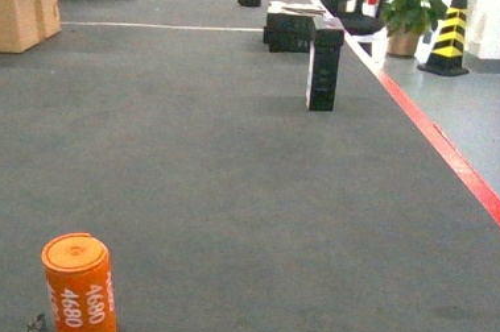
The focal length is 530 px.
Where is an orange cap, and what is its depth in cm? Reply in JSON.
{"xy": [79, 293], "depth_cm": 36.1}
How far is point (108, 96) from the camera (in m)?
0.926
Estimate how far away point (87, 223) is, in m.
0.556
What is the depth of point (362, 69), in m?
1.119
